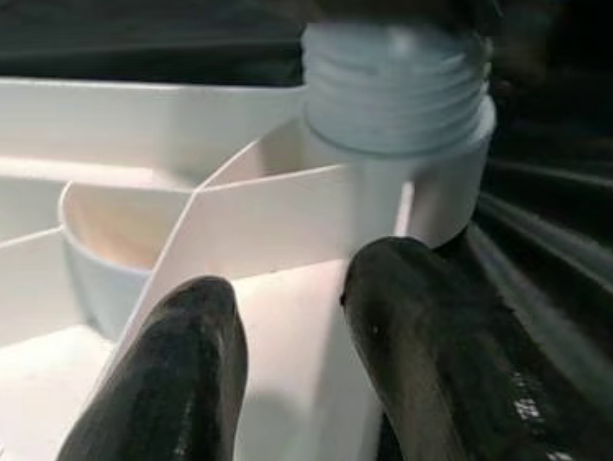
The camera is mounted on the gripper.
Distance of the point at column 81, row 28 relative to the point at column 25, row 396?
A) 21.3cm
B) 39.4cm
A)
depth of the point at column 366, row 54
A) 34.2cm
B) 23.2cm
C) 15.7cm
C)
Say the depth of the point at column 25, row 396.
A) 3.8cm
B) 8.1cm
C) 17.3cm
C)
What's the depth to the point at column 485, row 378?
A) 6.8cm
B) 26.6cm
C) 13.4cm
A)
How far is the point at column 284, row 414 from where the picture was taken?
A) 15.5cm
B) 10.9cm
A)
